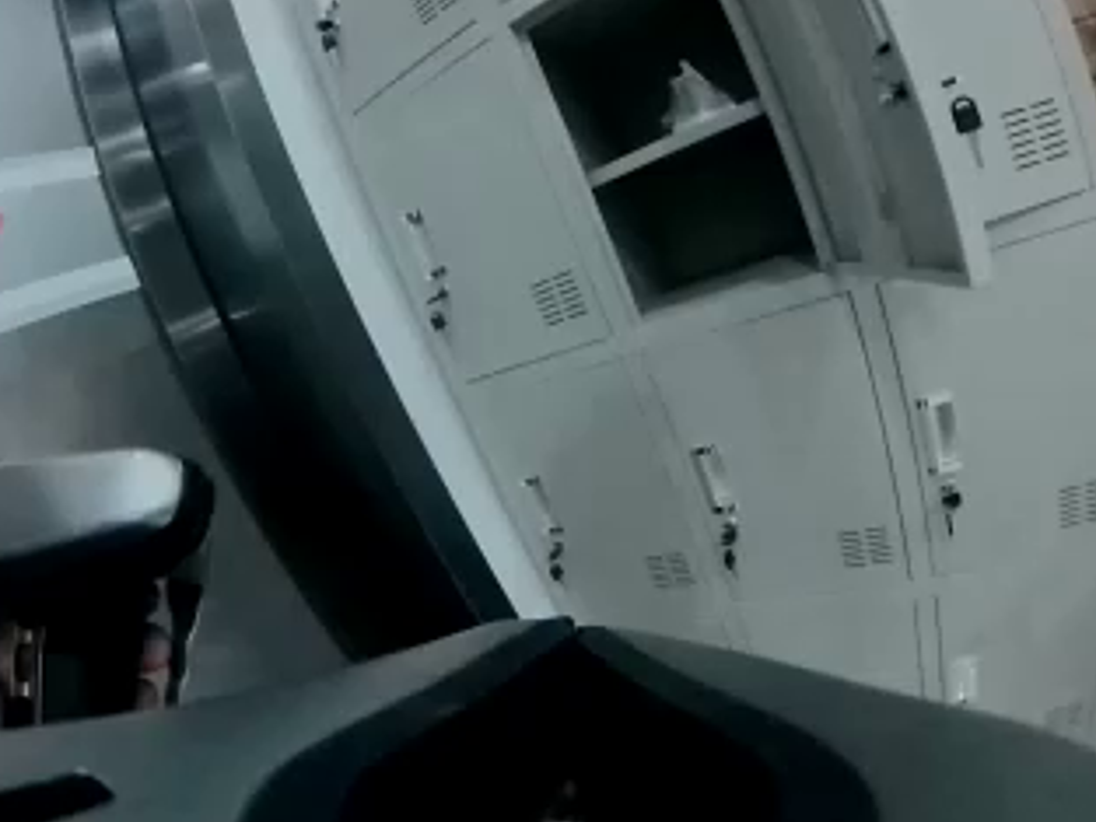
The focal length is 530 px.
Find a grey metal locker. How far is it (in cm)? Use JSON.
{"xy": [446, 159], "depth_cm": 70.0}
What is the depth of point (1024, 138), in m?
0.426
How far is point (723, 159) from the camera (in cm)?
93.2
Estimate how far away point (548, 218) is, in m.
0.675
